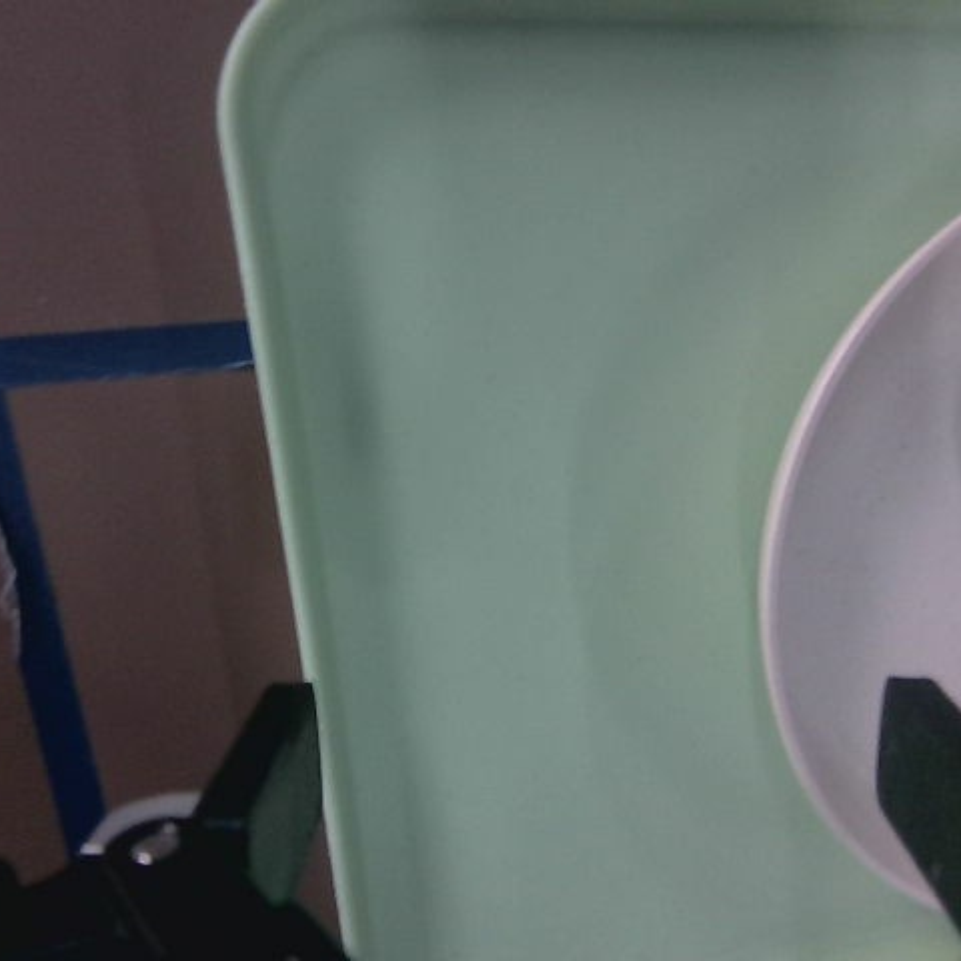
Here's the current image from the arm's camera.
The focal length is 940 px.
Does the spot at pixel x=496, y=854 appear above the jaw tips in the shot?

No.

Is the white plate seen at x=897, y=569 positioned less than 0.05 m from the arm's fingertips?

No.

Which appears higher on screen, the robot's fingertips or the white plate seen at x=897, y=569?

The white plate seen at x=897, y=569.

